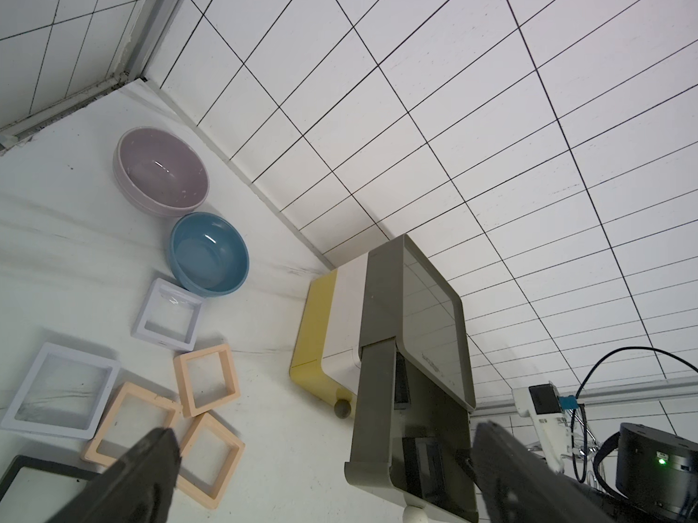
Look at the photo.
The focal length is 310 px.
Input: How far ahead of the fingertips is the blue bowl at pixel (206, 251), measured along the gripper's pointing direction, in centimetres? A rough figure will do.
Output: ~37 cm
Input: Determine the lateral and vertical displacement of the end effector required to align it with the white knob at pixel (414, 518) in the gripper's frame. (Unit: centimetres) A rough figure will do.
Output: right: 11 cm, then down: 30 cm
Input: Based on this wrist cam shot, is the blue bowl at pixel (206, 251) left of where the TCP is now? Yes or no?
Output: yes
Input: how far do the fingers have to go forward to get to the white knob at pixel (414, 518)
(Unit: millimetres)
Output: ~124 mm
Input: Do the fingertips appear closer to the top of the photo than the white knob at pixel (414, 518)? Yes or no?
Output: yes
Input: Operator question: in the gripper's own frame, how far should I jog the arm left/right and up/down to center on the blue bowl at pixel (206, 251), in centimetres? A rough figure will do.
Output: left: 16 cm, then down: 12 cm
